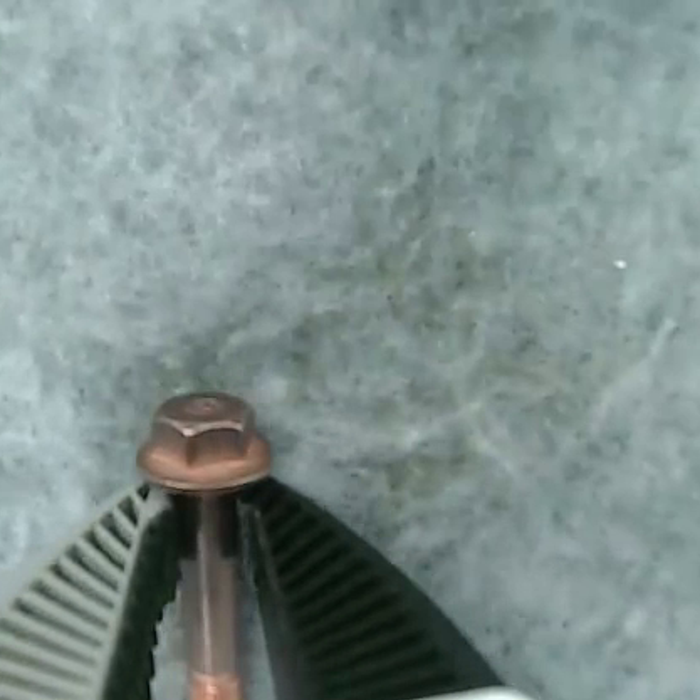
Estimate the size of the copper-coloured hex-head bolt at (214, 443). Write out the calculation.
Physical size ≈ 1.9 cm
Edges: (145, 443), (267, 443)
Size in the image = 267 - 145 = 122 px
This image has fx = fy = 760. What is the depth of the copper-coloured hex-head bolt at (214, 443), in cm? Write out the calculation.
Depth = focal length × physical size / size in the image = 760 × 1.9 / 122 = 11.8 cm
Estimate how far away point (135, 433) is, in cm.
12.9
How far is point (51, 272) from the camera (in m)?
0.122
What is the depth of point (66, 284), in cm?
12.3
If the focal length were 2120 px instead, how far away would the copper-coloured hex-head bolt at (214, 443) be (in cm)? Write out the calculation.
Depth = focal length × physical size / size in the image = 2120 × 1.9 / 122 = 33.0 cm
